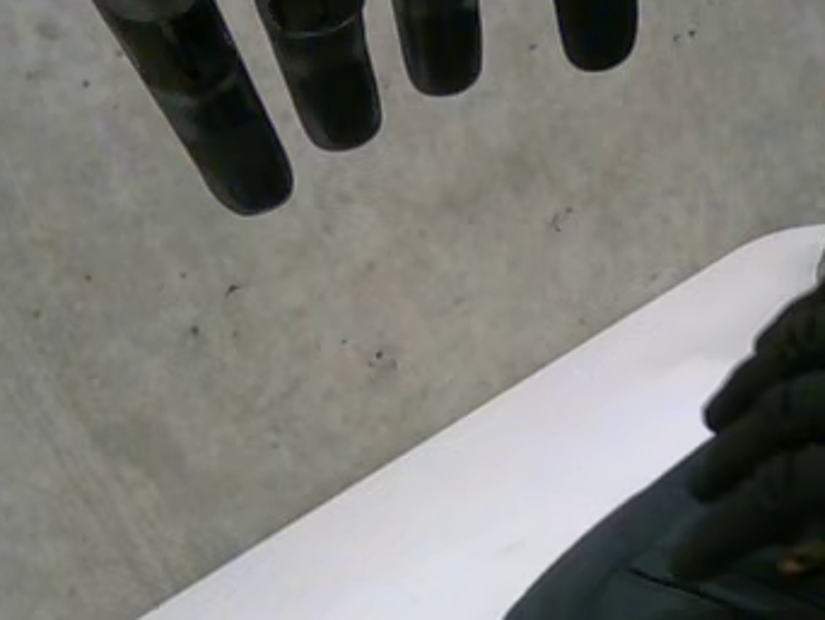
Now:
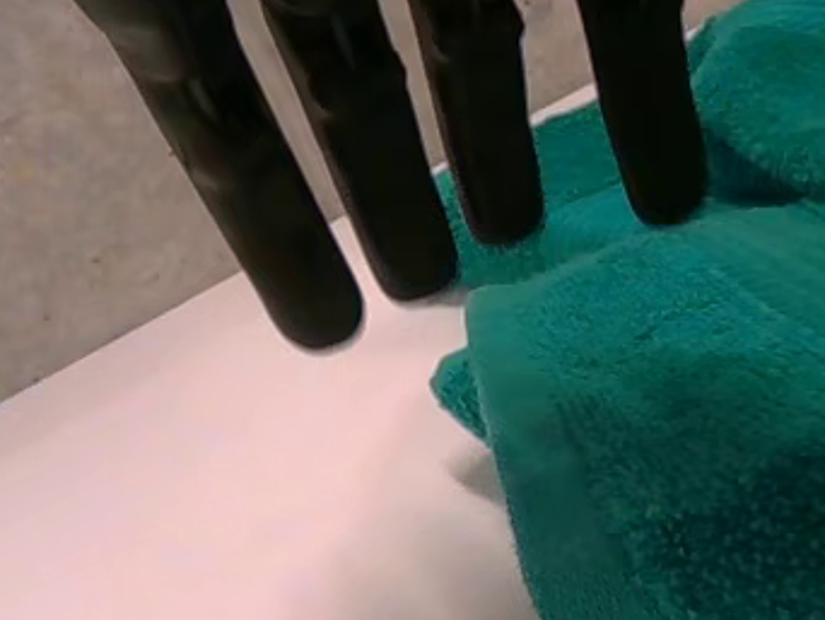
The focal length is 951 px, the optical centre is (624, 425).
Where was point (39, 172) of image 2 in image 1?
out of view
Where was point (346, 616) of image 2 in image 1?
out of view
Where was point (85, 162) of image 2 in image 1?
out of view
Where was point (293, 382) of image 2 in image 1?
out of view
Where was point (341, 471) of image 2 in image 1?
out of view
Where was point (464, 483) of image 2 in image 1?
out of view
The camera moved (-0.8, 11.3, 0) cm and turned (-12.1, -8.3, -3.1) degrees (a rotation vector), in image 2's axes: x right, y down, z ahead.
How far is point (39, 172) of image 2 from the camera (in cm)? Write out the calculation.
Same point in image 1: out of view, so can't triangulate
Estimated depth ≈ 58.9 cm
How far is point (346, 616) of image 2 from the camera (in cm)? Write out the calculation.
Same point in image 1: out of view, so can't triangulate
Estimated depth ≈ 23.1 cm
